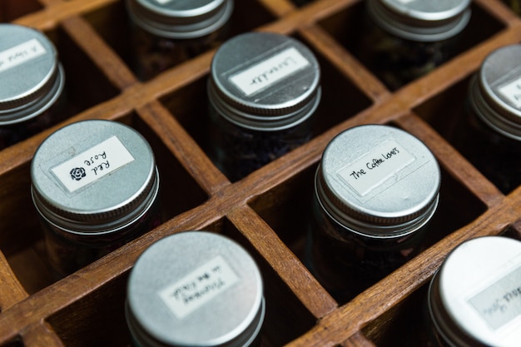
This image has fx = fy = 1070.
does the white paper label at column 92, row 164 exceed 20 centimeters in distance from the camera
Return a boolean.
Answer: true
What is the distance between the screw-top metal lid at column 94, row 176 and the glass jar body at column 354, row 255, measured point to point?
Answer: It comes to 10.6 centimeters.
how far apart the white paper label at column 92, row 164 and the glass jar at column 369, row 206
Answer: approx 10.7 centimeters
Which of the two, the surface at column 468, row 138 or the glass jar at column 369, row 206, is further from the camera?
Answer: My answer is the surface at column 468, row 138.
For this image, determine the depth of the screw-top metal lid at column 94, row 176.
Answer: The screw-top metal lid at column 94, row 176 sits about 40.6 centimeters away.
